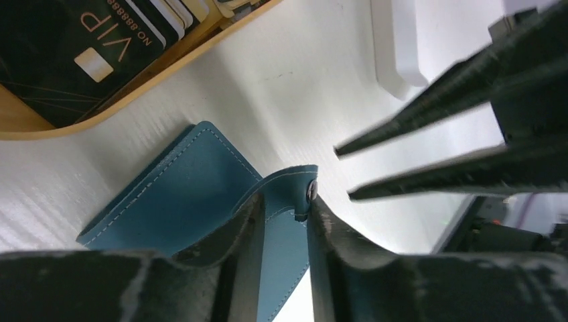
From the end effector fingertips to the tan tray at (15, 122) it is 0.108 m.
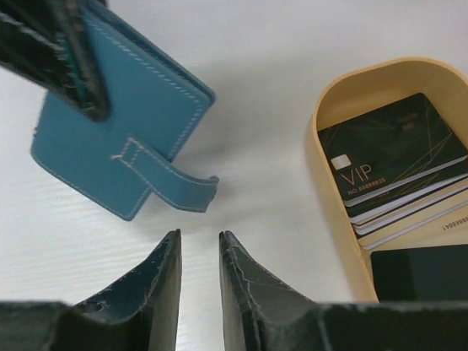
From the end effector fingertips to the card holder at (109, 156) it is 0.079 m.
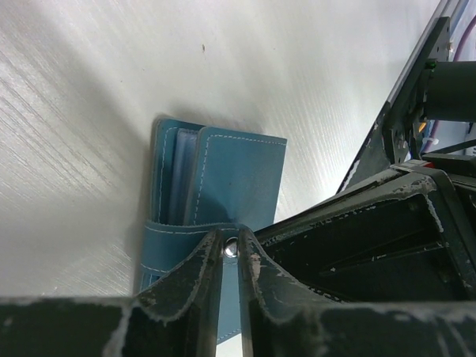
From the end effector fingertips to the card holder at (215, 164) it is 0.031 m.
